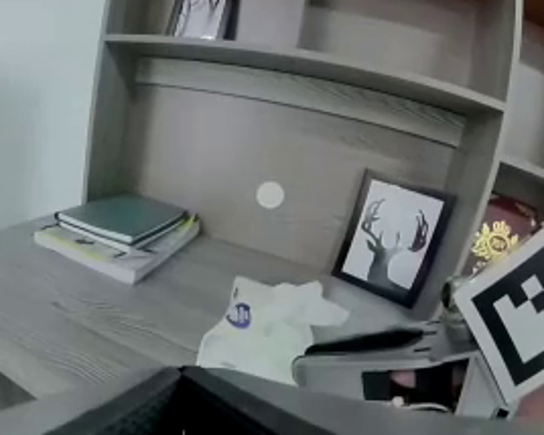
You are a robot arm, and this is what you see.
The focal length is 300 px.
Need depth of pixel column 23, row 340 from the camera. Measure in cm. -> 21.0 centimetres
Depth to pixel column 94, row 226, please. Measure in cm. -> 39.8 centimetres
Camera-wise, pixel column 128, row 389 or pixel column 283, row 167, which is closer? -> pixel column 128, row 389
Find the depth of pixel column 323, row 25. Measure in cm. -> 49.8 centimetres
